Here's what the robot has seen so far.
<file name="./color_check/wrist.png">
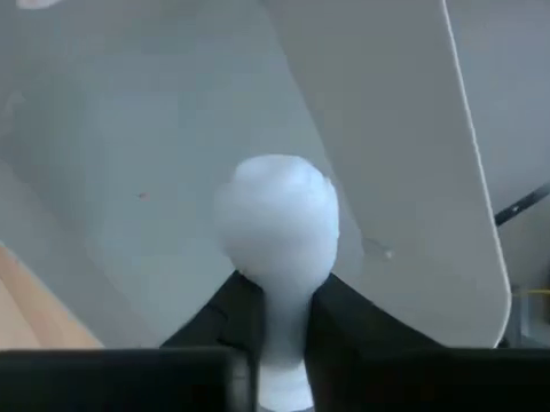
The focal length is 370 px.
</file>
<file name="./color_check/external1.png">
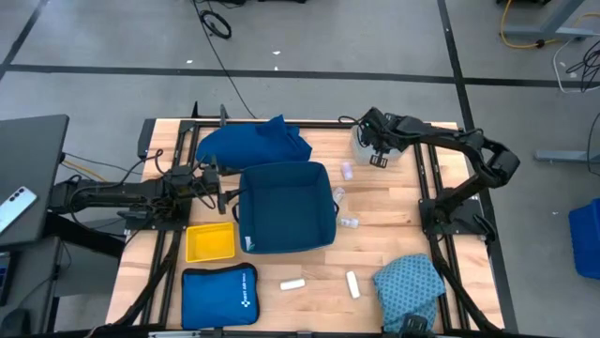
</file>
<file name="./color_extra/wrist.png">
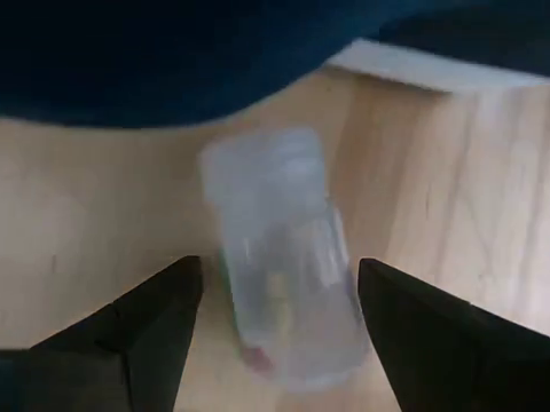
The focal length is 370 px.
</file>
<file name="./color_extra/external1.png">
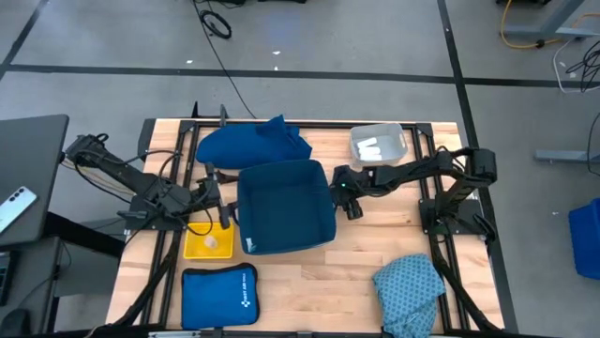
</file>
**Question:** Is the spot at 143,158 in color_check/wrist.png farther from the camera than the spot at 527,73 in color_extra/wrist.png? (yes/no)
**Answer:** yes

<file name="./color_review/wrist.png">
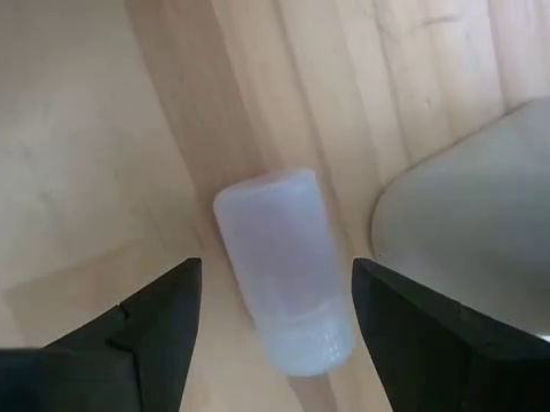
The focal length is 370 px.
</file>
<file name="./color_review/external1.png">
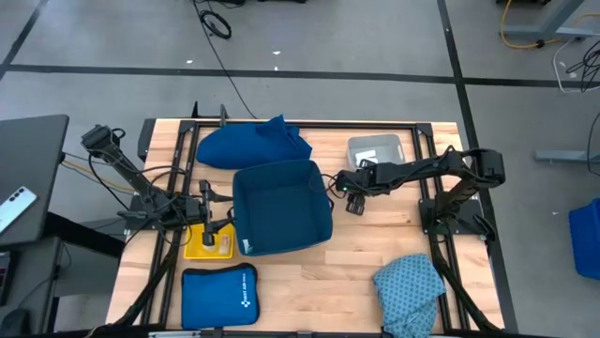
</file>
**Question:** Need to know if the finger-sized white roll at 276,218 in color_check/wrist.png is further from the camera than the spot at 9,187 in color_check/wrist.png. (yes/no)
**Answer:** no

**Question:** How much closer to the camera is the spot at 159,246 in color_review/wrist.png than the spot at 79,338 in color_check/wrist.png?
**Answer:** 3.4 centimeters

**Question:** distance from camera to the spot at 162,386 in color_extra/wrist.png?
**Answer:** about 7.3 centimeters

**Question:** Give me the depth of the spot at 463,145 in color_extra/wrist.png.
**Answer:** about 14.3 centimeters

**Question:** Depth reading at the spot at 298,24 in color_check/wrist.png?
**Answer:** about 17.3 centimeters

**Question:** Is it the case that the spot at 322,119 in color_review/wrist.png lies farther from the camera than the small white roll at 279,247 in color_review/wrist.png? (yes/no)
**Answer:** yes

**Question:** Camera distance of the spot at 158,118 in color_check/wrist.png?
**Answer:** about 15.4 centimeters

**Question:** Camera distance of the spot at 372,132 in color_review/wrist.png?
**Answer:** about 15.0 centimeters

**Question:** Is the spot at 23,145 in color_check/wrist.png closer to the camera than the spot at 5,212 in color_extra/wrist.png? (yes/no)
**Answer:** no

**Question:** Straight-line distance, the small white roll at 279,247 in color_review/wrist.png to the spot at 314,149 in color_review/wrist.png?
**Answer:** about 4.4 centimeters

